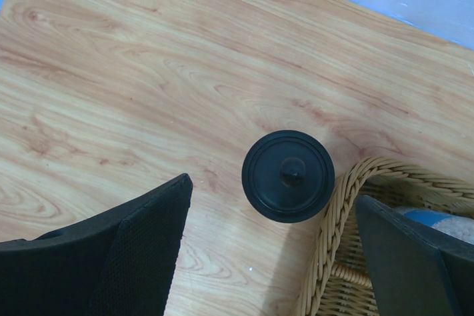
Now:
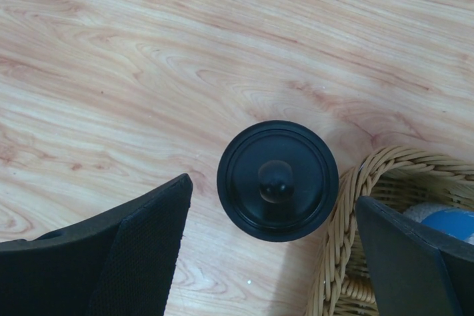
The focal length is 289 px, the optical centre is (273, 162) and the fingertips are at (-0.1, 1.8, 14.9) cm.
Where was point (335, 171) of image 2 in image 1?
[332, 171]
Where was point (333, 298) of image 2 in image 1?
[324, 278]
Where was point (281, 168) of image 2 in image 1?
[297, 163]
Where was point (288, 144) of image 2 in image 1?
[298, 148]
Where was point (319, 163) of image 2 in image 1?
[320, 164]
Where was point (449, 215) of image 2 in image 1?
[418, 213]
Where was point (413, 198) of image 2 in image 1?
[392, 202]
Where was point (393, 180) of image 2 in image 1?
[375, 186]
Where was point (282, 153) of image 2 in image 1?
[294, 154]
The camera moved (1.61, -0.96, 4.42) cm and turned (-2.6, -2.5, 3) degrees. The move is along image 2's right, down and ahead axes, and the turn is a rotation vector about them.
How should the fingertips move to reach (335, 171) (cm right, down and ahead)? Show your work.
In image 1: (332, 171)
Lens distortion: small
Corrected for the turn = (332, 171) rotated by (2.6, 2.5, -3) degrees = (345, 154)
Shift in y = 154 - 171 = -17 px
Pixels from centre = 154 - 162 = -8 px
Depth = (focal length * move down - pixels from centre * move ahead) / shift = (289 * (-0.96) - (-8) * 4.42) / (-17) = (-277.44 - (-35.36)) / (-17) = -242.08 / (-17) = 14.2 cm
Right of the camera = (x - centre x) * depth / focal length = (335 - 273) * 14.2 / 289 = 3.0 cm
Down from the camera = (y - centre y) * depth / focal length = (171 - 162) * 14.2 / 289 = 0.4 cm
Offset = (right, down, depth) - fingertips = (3.0, 0.4, 14.2) - (-0.1, 1.8, 14.9) = (3.1, -1.4, -0.7) cm
Between the fingers? maybe
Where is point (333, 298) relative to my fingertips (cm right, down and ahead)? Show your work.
In image 1: (324, 278)
Lens distortion: small
Corrected for the turn = (324, 278) rotated by (2.6, 2.5, -3) degrees = (342, 261)
Shift in y = 261 - 298 = -37 px
Pixels from centre = 261 - 162 = 99 px
Depth = (focal length * move down - pixels from centre * move ahead) / shift = (289 * (-0.96) - 99 * 4.42) / (-37) = (-277.44 - 437.58) / (-37) = -715.02 / (-37) = 19.3 cm
Right of the camera = (x - centre x) * depth / focal length = (333 - 273) * 19.3 / 289 = 4.0 cm
Down from the camera = (y - centre y) * depth / focal length = (298 - 162) * 19.3 / 289 = 9.1 cm
Offset = (right, down, depth) - fingertips = (4.0, 9.1, 19.3) - (-0.1, 1.8, 14.9) = (4.1, 7.3, 4.4) cm
Between the fingers? no
